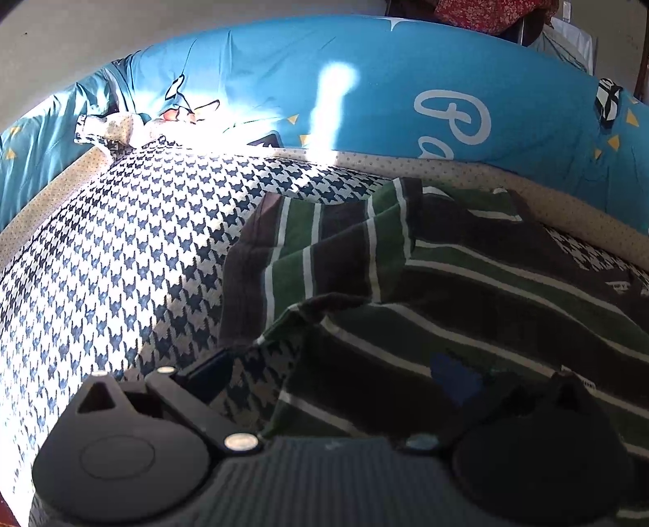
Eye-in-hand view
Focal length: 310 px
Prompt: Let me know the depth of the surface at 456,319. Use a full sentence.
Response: The z-distance from the camera to the surface at 456,319 is 19.0 cm.

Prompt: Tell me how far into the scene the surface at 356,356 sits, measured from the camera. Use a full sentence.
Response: The distance between the lens and the surface at 356,356 is 17.5 cm.

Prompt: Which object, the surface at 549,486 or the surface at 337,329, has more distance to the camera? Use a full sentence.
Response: Ranking the surface at 549,486 and the surface at 337,329 by depth, the farther comes out as the surface at 337,329.

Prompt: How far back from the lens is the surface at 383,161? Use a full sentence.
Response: The camera is separated from the surface at 383,161 by 31.3 cm.

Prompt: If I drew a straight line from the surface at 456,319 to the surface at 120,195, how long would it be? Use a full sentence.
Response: The 3D distance between the surface at 456,319 and the surface at 120,195 comes to 40.3 cm.

